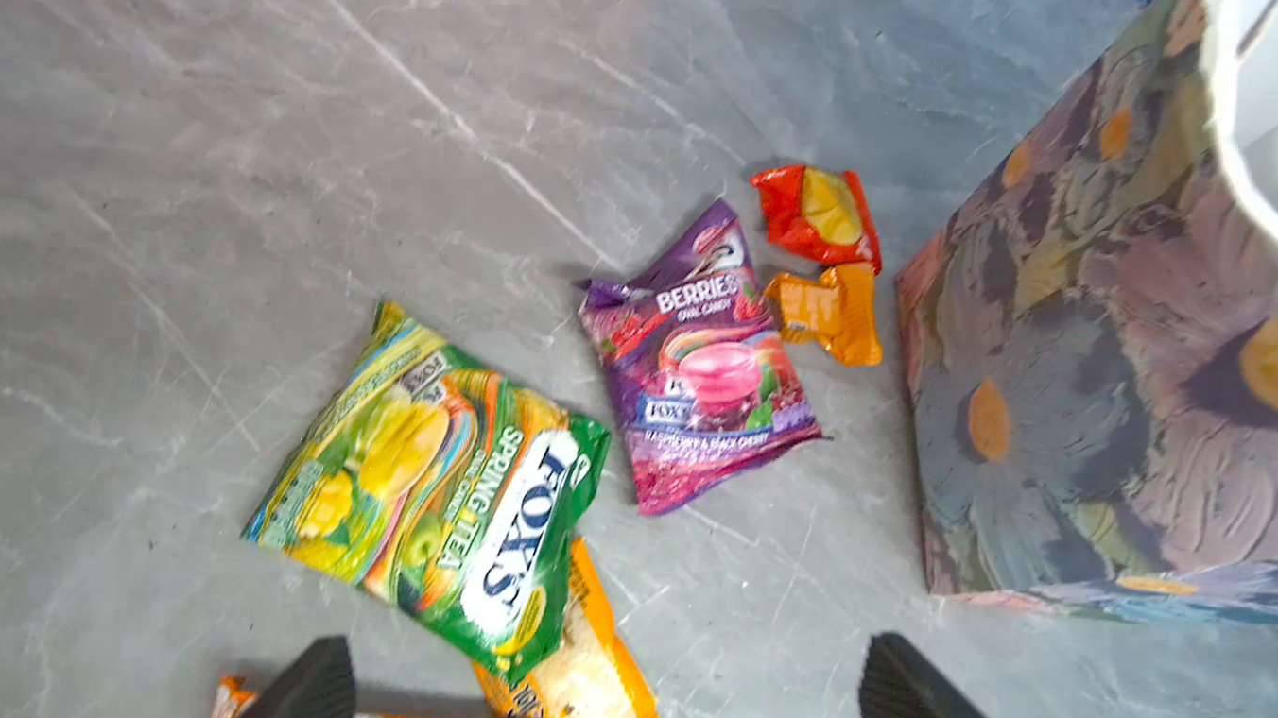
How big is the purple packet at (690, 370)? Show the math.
Physical span ≈ 13.3 cm
Edge pixels: (650, 266), (732, 476)
Span in the image = √((732 - 650)² + (476 - 266)²) = 225 px
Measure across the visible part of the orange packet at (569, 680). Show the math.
Physical span ≈ 7.0 cm
Edge pixels: (497, 712), (630, 653)
Span in the image = √((630 - 497)² + (712 - 653)²) = 145 px
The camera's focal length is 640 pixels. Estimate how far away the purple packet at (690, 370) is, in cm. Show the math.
Distance = focal length × physical span / span in the image = 640 × 13.3 / 225 = 37.8 cm
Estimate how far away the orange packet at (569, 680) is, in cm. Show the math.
Distance = focal length × physical span / span in the image = 640 × 7.0 / 145 = 30.9 cm
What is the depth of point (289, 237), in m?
0.384
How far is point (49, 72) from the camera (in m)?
0.387
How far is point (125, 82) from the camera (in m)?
0.396
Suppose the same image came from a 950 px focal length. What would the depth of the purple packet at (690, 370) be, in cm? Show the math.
Distance = focal length × physical span / span in the image = 950 × 13.3 / 225 = 56.2 cm
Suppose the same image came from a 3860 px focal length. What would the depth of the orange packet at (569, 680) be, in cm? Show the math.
Distance = focal length × physical span / span in the image = 3860 × 7.0 / 145 = 186.3 cm
